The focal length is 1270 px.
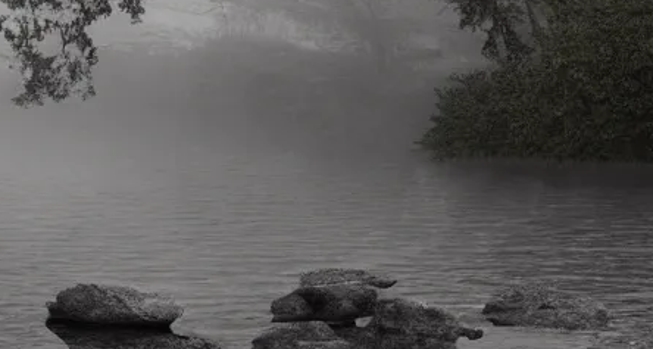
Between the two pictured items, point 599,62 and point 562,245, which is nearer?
point 562,245

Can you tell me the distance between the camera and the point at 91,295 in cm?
2368

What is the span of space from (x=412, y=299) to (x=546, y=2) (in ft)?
153

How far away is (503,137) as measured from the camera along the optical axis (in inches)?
2796

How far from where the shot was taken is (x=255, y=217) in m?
44.3

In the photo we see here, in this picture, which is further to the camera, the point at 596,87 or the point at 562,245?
the point at 596,87

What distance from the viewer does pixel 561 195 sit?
50.7m

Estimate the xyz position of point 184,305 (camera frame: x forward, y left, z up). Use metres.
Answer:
(25.80, 2.89, -2.68)

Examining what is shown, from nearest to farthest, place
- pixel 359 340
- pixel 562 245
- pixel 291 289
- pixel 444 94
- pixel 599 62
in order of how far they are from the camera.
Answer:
pixel 359 340 < pixel 291 289 < pixel 562 245 < pixel 599 62 < pixel 444 94

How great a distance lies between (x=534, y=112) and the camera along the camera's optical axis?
66691 mm

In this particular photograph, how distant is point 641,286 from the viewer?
92.2 ft

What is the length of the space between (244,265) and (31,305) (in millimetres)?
7326

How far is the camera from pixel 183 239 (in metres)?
37.7

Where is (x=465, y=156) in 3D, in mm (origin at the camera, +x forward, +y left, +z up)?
(72946, -7767, 980)

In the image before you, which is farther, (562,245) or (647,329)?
(562,245)

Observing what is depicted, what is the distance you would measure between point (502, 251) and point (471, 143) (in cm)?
3799

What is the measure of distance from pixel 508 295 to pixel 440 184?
106 feet

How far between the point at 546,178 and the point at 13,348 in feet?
134

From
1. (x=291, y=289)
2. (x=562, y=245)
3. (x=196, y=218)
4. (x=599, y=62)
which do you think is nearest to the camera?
(x=291, y=289)

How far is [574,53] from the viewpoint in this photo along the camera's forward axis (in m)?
62.8

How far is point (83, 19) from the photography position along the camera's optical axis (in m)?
24.1

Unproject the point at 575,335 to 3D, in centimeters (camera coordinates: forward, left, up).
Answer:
(2239, -426, -276)

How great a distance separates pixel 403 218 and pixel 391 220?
0.59 meters
